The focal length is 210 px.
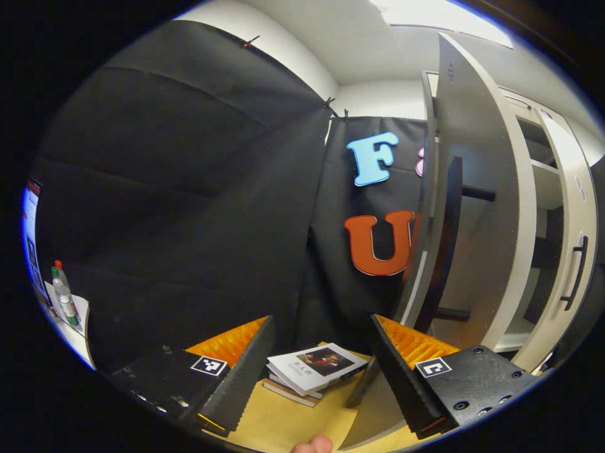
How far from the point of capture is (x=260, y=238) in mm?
831

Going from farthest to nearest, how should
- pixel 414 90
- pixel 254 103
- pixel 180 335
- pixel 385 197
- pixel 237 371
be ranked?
pixel 414 90, pixel 385 197, pixel 254 103, pixel 180 335, pixel 237 371

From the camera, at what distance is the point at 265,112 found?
727 millimetres

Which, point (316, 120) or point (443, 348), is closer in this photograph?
point (443, 348)

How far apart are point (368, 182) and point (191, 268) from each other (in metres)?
0.94

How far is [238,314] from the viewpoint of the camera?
30.22 inches

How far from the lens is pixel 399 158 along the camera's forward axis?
95.3 centimetres

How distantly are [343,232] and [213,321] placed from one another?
2.572 feet

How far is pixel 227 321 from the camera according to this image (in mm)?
725

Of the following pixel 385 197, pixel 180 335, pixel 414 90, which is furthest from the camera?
pixel 414 90

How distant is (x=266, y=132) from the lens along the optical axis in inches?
30.18

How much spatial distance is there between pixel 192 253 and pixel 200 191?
23.3 centimetres

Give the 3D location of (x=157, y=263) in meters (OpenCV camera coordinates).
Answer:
(-0.475, 0.128, 0.523)

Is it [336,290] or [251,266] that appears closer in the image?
[251,266]

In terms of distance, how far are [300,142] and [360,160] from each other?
0.36 m

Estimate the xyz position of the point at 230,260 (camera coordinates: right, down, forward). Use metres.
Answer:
(-0.274, 0.142, 0.733)

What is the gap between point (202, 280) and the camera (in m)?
0.65

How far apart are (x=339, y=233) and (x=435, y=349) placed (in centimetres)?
97.6

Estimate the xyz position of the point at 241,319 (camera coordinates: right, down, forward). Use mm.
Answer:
(-280, 453, 781)

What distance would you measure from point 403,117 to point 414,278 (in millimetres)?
1175

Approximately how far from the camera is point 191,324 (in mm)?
593

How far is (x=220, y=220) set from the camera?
2.254 feet

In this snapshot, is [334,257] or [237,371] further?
[334,257]
